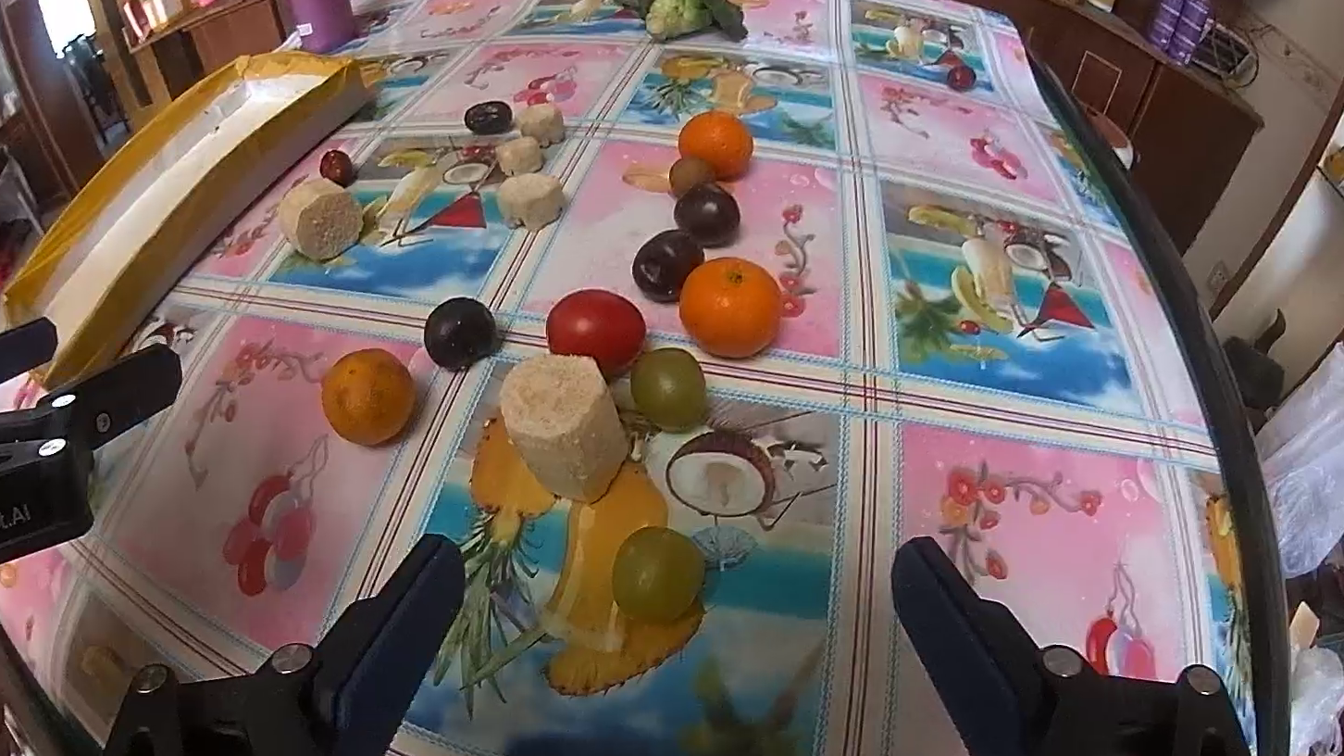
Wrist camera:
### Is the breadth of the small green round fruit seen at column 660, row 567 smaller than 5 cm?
Yes

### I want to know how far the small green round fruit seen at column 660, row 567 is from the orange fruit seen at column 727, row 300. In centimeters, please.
8.8 cm

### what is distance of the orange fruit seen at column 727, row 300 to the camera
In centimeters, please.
18.3 cm

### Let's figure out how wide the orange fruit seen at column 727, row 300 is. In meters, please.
0.034 m

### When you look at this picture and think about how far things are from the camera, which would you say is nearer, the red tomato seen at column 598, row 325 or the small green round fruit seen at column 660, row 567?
The small green round fruit

